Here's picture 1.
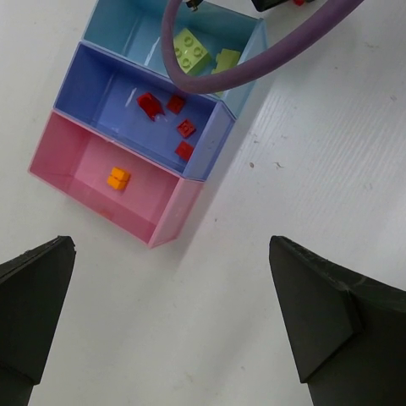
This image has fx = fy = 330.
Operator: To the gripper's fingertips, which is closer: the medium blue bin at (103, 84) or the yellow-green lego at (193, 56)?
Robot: the yellow-green lego
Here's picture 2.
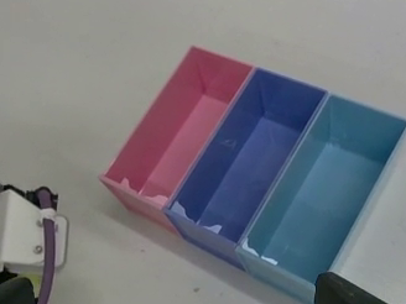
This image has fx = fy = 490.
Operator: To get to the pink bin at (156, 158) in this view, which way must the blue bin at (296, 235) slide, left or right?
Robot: left
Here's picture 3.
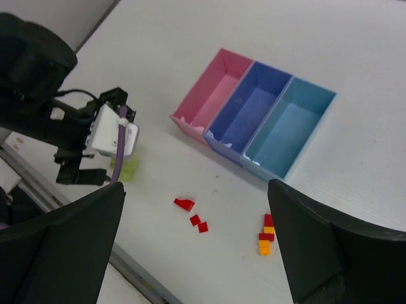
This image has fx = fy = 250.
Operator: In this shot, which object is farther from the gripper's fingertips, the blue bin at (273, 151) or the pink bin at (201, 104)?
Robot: the pink bin
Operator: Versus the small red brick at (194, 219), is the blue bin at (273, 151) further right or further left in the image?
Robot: right
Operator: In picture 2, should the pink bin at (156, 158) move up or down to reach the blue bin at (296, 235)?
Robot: down
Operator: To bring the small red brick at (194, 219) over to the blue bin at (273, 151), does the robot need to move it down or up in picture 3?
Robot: up
